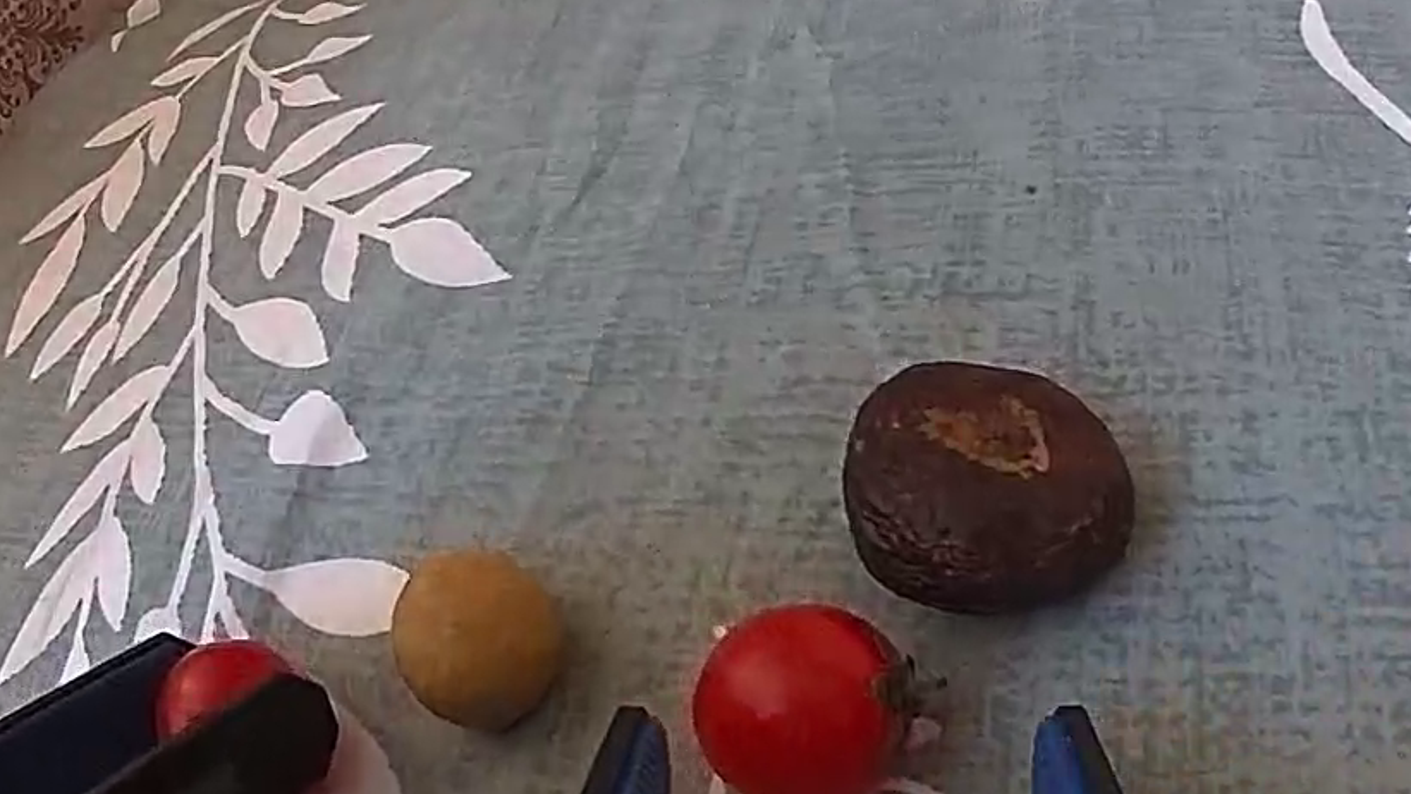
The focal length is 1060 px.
### A person stands in front of the camera, facing it. Which of their hands, left or right, is farther from the dark brown wrinkled fruit seen at 990,490?
right

### Which way, right or left, should you tell someone standing behind the camera and facing the same way to turn so the dark brown wrinkled fruit seen at 990,490 is straight ahead?
right

